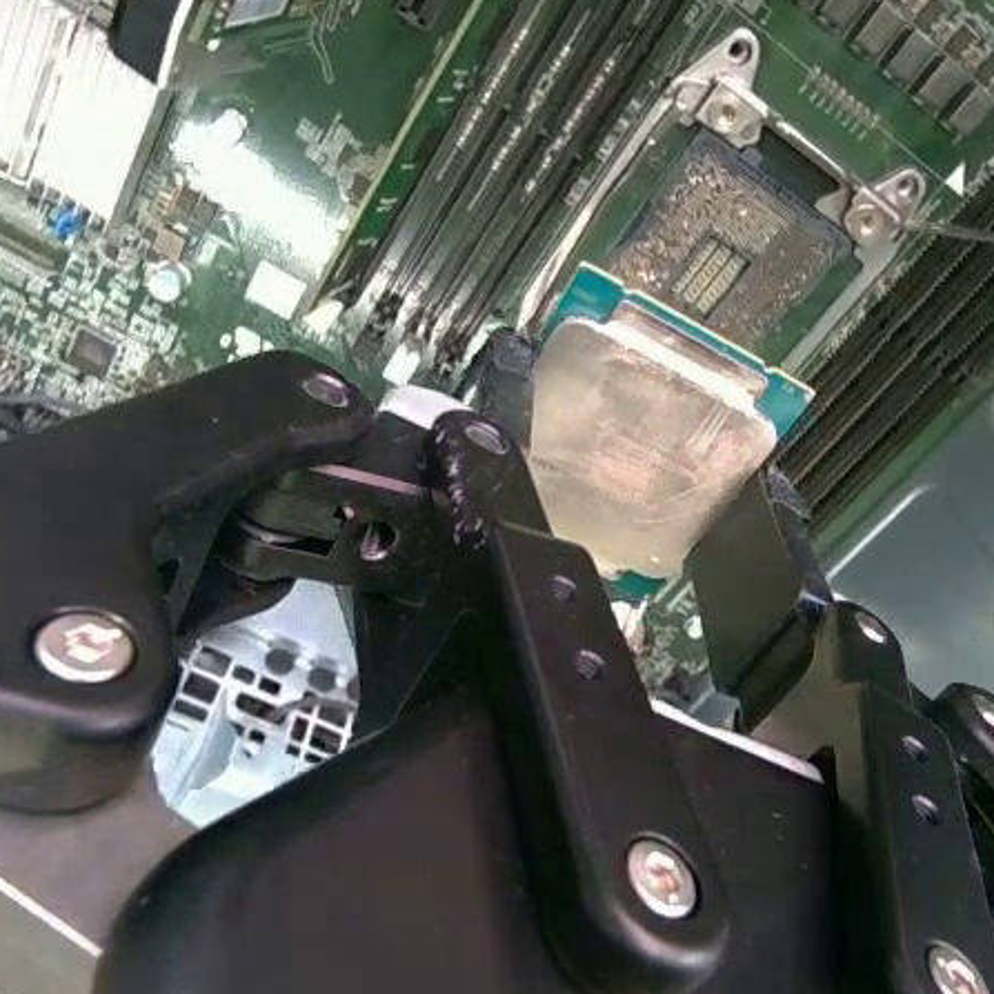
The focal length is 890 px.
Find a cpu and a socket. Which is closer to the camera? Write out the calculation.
Cpu: at (643, 428), depth ≈ 14.5 cm
Socket: at (743, 219), depth ≈ 22.4 cm
Depths: 14.5 < 22.4
Answer: cpu
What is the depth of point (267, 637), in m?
0.32
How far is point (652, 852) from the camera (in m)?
0.06
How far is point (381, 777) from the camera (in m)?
0.07
